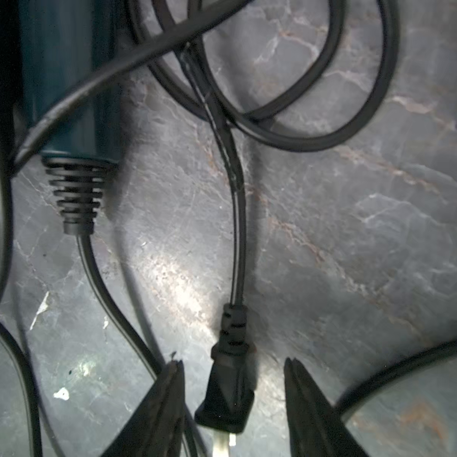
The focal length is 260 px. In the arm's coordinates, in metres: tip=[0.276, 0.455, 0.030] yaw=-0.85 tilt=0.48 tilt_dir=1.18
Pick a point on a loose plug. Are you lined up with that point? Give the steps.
Loose plug: at (226, 399)
Spot straight below the gripper: (235, 373)
Offset right in the image ≈ -0.003 m
Offset up in the image ≈ -0.008 m
Image right, in the arm's axes = (cos(yaw), sin(yaw)) = (cos(-0.85), sin(-0.85)) = (0.660, -0.751)
Image up, in the arm's axes = (-sin(yaw), cos(yaw)) = (0.751, 0.660)
Move = offset right · image right + offset up · image up = -0.003 · (0.660, -0.751) + (-0.008) · (0.751, 0.660) = (-0.008, -0.003) m
New position = tip + move = (0.276, 0.455) + (-0.008, -0.003) = (0.268, 0.452) m
Distance to move = √((-0.008)² + (-0.003)²) = 0.009 m
Lined up (within 0.02 m)? 0.009 < 0.02, so yes
